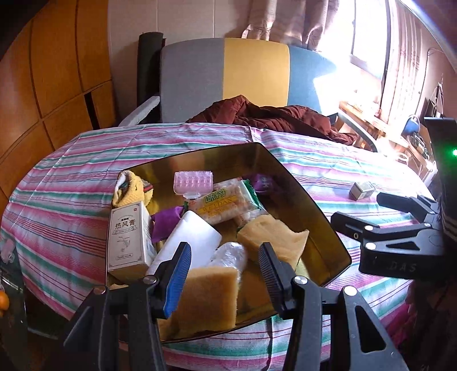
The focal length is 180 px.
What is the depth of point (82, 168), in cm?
37.4
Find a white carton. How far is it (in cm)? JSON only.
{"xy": [128, 237], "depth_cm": 18.3}
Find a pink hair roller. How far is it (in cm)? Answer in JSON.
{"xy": [194, 183], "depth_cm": 28.3}
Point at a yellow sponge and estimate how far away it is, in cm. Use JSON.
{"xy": [211, 297], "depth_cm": 13.3}
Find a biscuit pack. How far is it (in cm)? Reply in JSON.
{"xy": [226, 204], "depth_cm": 24.3}
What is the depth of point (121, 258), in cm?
16.4
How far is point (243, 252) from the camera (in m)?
0.185
